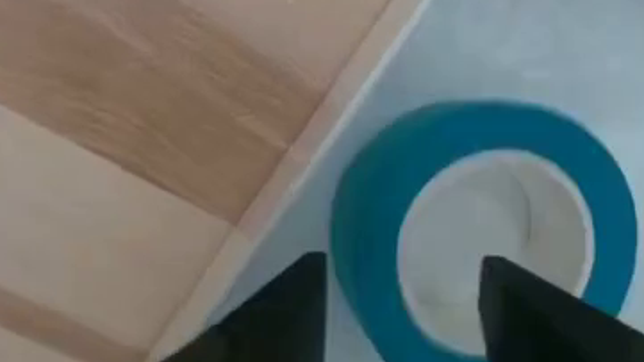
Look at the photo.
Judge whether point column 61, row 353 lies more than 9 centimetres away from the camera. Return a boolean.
True

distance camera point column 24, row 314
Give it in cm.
Around 13 centimetres.

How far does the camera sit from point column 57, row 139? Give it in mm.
I'd estimate 125 millimetres.

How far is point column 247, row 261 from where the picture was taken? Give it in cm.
I'd estimate 13 centimetres.

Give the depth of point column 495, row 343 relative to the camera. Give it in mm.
Depth: 95 millimetres.

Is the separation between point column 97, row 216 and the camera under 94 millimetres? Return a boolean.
False

